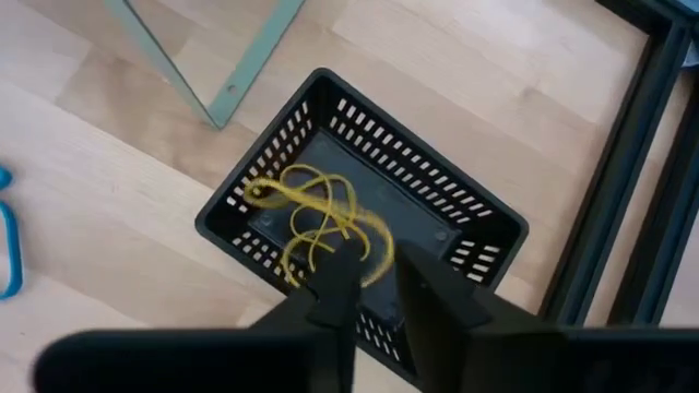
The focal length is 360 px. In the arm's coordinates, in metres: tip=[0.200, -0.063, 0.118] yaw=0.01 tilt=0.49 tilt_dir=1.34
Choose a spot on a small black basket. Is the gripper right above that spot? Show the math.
Small black basket: at (438, 179)
Spot straight below the gripper: (338, 244)
Gap right in the picture ≈ 0.057 m
Gap up in the picture ≈ 0.040 m
Picture right, in the arm's axes = (cos(yaw), sin(yaw)) = (cos(0.01), sin(0.01)) = (1.000, 0.010)
Picture up, in the arm's axes = (-sin(yaw), cos(yaw)) = (-0.010, 1.000)
Move = gap right · picture right + gap up · picture up = 0.057 · (1.000, 0.010) + 0.040 · (-0.010, 1.000) = (0.057, 0.041) m
New position = tip + move = (0.200, -0.063) + (0.057, 0.041) = (0.257, -0.022) m
Length of the move = √(0.057² + 0.041²) = 0.070 m
Lined up (within 0.02 m)? 0.070 ≥ 0.02, so no
